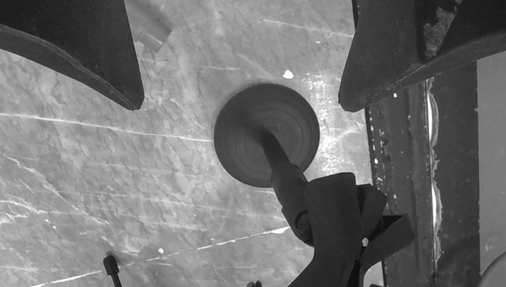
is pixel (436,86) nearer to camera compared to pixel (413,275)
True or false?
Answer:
True.
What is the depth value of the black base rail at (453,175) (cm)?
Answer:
40.2 centimetres.
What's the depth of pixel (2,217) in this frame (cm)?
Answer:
36.0 centimetres.
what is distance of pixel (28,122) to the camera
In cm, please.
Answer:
33.3 centimetres.
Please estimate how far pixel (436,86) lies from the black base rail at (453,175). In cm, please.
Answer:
10.8 centimetres.
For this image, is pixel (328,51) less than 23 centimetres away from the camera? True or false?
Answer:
False.
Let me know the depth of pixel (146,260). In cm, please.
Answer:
39.6 centimetres.
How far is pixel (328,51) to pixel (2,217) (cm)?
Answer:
39.2 centimetres.
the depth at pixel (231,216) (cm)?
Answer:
39.1 centimetres.
